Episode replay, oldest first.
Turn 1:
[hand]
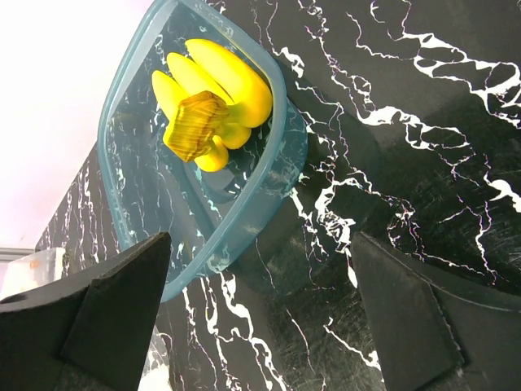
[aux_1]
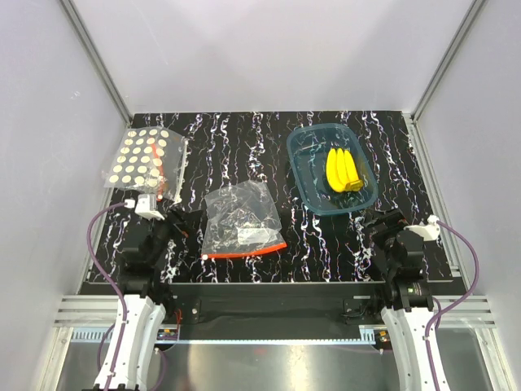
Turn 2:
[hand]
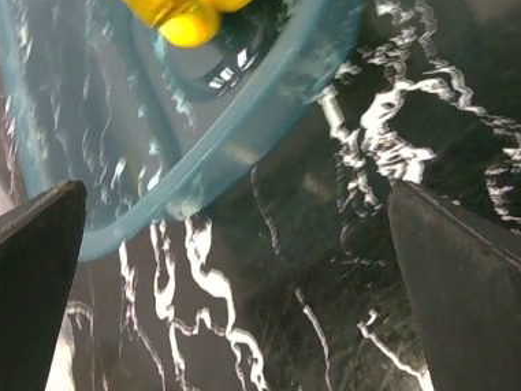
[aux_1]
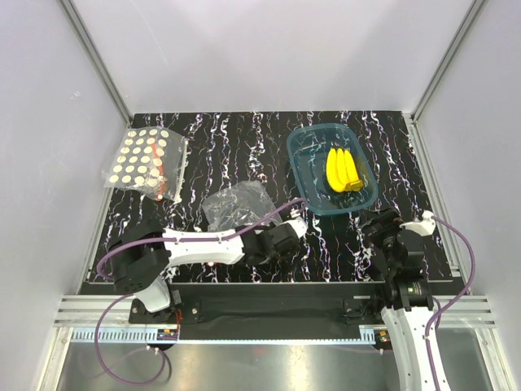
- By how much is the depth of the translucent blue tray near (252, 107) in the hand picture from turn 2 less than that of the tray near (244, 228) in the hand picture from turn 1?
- 1.7 in.
